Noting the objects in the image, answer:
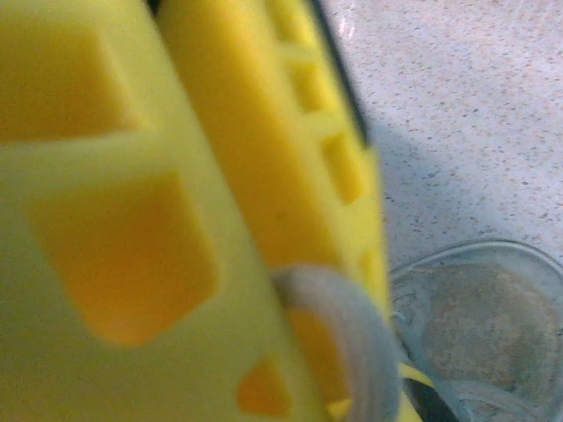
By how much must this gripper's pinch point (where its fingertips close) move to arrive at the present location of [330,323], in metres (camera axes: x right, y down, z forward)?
(0.005, -0.021, -0.049)

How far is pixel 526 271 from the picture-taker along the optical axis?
0.508 feet

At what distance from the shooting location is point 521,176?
24.5cm

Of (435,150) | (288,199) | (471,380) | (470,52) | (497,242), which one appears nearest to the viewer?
(288,199)

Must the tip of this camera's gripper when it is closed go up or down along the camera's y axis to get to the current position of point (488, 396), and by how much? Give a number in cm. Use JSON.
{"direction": "down", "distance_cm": 3.6}

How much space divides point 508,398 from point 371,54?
320 millimetres

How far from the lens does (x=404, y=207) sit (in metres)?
0.241

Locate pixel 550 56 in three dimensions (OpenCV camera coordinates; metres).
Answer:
(0.249, -0.147, 0.317)

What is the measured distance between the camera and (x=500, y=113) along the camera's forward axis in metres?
0.282

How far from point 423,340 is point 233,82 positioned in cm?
14.3

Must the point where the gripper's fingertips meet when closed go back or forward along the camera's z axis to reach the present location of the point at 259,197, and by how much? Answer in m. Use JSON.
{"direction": "back", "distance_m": 0.048}

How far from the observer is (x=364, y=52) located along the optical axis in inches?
13.88

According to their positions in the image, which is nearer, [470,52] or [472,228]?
[472,228]

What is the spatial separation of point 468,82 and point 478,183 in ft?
0.393

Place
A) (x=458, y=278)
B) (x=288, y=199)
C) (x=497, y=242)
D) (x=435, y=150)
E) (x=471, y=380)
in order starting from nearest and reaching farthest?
1. (x=288, y=199)
2. (x=471, y=380)
3. (x=458, y=278)
4. (x=497, y=242)
5. (x=435, y=150)

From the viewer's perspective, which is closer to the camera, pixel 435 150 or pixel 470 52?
pixel 435 150

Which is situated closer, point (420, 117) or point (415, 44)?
point (420, 117)

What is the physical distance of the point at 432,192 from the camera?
0.806 ft

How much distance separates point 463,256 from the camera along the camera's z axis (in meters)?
0.162

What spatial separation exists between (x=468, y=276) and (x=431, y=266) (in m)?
0.017

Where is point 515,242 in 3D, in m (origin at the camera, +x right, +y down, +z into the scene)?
(0.149, 0.018, 0.217)

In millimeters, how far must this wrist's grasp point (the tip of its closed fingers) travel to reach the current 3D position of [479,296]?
110

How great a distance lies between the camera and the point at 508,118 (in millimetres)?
279

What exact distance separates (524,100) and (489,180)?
10.1cm

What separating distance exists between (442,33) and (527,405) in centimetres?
35.4

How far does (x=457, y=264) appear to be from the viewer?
16.1cm

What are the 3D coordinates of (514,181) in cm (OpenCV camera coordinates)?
(16.5, -2.4, 24.3)
